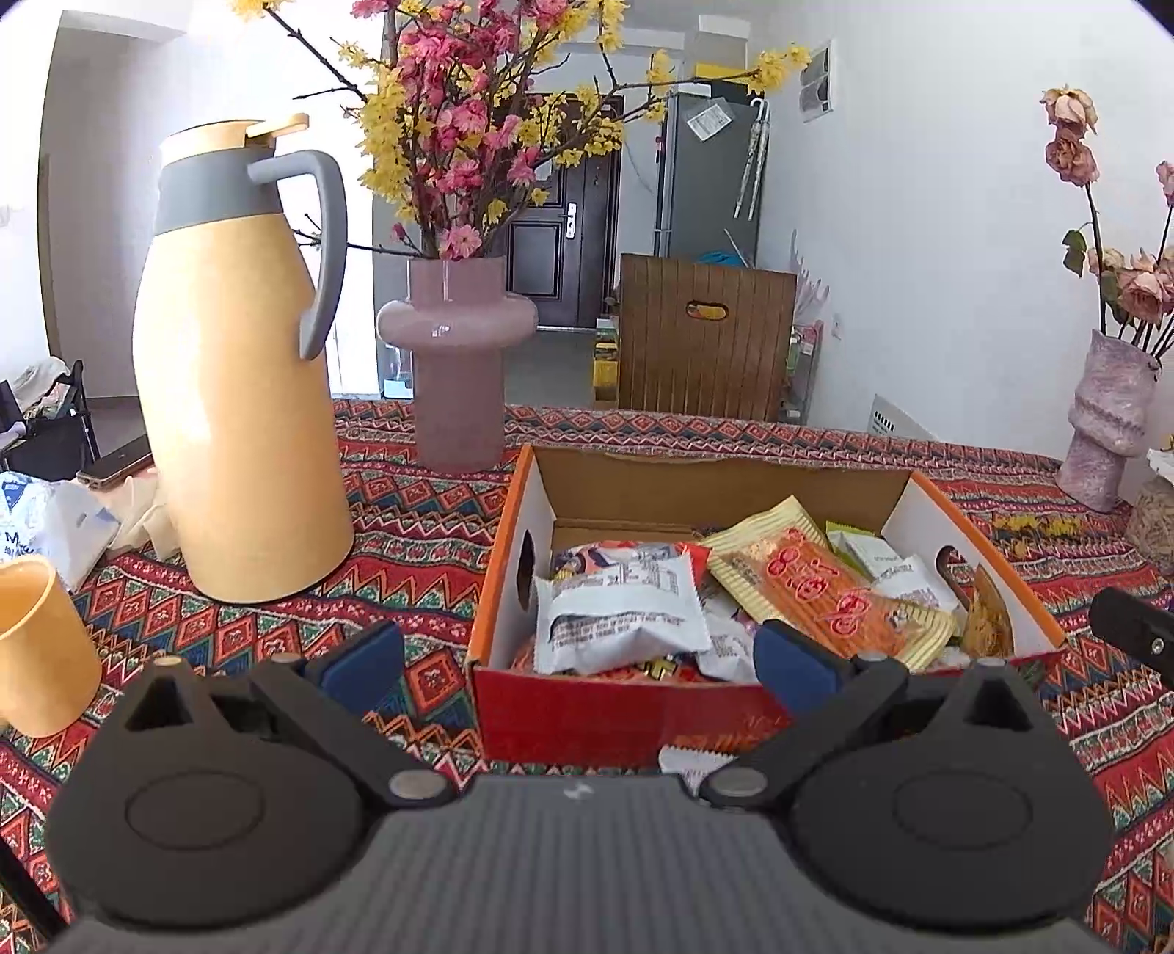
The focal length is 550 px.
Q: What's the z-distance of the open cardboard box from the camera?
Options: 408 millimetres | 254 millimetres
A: 408 millimetres
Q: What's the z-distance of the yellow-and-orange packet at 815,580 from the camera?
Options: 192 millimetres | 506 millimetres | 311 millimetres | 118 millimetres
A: 311 millimetres
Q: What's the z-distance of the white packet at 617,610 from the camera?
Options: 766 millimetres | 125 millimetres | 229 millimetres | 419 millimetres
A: 229 millimetres
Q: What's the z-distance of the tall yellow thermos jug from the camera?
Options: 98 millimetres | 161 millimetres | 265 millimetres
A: 265 millimetres
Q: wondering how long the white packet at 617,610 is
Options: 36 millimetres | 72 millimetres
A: 72 millimetres
